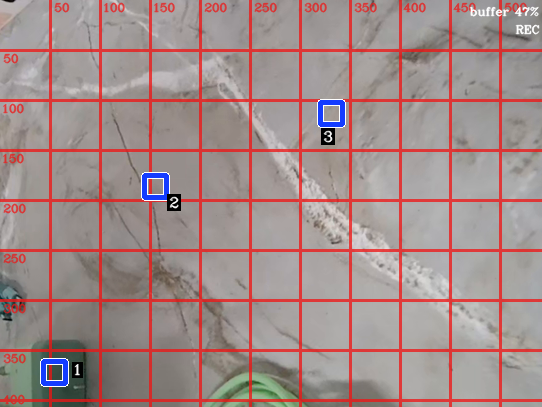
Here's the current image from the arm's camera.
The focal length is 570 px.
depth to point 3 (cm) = 24.3
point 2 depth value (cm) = 31.4
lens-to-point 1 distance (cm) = 31.7
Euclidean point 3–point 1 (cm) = 20.9
